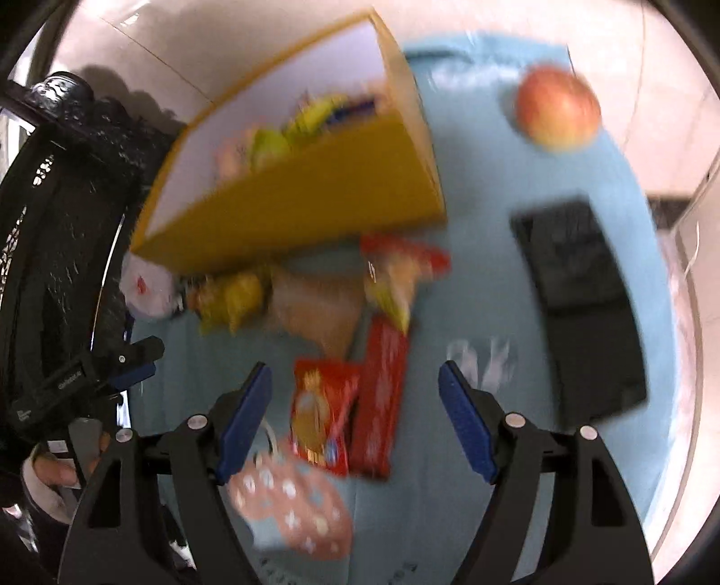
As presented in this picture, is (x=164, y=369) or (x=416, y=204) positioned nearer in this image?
(x=416, y=204)

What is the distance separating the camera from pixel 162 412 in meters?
0.31

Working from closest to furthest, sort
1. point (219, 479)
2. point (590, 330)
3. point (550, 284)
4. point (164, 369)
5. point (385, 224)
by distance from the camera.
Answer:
1. point (219, 479)
2. point (590, 330)
3. point (550, 284)
4. point (385, 224)
5. point (164, 369)

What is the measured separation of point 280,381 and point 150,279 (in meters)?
0.30

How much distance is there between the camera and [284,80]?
0.26 m

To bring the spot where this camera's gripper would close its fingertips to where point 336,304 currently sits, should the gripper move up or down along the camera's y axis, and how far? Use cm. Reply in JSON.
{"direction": "up", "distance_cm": 2.9}

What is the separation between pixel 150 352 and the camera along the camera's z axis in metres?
0.16

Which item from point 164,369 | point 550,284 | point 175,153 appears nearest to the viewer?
point 550,284

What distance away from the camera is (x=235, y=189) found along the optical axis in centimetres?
15.9

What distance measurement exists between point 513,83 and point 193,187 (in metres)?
0.44

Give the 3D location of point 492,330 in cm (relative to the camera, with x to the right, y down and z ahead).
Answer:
(9.1, 2.4, 17.0)

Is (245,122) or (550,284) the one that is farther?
(245,122)

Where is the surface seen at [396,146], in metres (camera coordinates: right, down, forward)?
(0.021, -0.078, 0.130)

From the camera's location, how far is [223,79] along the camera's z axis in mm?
323

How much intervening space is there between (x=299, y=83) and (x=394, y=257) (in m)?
0.27

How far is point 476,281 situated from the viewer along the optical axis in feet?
0.60

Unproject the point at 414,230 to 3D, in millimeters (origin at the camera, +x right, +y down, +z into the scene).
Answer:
(47, -52, 216)

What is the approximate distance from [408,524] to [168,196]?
43.7 cm

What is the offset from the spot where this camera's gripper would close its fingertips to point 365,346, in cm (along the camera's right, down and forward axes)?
(0.6, 0.3, 7.9)

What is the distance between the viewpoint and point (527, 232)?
171mm

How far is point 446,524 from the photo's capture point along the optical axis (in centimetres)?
13.8

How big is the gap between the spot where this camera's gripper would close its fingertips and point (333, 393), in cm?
6.9

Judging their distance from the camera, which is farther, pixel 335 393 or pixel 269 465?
pixel 269 465

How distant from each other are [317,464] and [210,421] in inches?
5.55

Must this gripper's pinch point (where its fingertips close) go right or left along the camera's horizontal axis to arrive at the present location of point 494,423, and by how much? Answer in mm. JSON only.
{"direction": "right", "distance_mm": 41}

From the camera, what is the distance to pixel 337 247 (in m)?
0.25

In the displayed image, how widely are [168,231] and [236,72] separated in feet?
1.09
